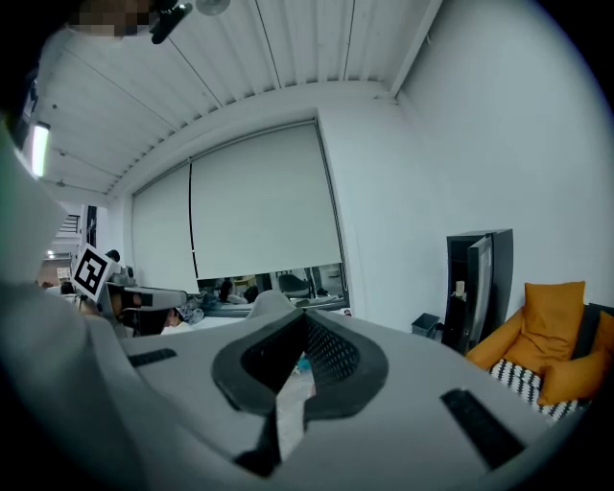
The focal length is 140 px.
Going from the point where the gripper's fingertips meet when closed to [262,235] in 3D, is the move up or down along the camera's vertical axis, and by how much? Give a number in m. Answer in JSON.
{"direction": "up", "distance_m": 0.105}

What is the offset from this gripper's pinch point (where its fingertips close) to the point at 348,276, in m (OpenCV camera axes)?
(0.393, 0.278, 1.169)

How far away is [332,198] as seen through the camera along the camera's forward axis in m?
1.406

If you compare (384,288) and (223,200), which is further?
(223,200)

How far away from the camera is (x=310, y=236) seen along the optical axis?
1407 mm

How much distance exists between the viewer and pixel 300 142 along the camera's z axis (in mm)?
1444

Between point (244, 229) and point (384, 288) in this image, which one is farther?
point (244, 229)

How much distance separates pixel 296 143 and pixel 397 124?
3.821 feet

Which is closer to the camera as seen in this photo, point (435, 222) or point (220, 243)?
point (435, 222)

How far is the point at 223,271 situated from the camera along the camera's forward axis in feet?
4.791

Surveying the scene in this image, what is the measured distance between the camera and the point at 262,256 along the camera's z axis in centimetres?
143.1

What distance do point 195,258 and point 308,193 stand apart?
1520 mm

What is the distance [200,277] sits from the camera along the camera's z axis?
1.479 meters

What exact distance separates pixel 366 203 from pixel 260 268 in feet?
3.930

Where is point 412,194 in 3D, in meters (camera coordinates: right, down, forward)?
(1.010, -0.444, 1.176)

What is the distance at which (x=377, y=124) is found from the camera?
120.8 cm

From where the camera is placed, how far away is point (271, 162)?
145.2 centimetres

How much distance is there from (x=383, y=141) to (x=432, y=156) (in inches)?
20.93

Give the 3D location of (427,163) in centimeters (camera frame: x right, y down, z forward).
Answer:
(125.4, -79.9, 114.0)

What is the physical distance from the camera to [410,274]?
116.3cm

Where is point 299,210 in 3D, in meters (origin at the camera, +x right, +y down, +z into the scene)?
(-0.066, -0.299, 1.419)

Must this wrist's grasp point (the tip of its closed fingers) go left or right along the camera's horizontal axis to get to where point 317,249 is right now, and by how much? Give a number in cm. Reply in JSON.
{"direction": "right", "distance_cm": 11.0}

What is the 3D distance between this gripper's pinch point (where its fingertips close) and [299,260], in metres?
1.310

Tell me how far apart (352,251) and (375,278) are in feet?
1.057

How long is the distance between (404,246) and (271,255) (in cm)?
127.3
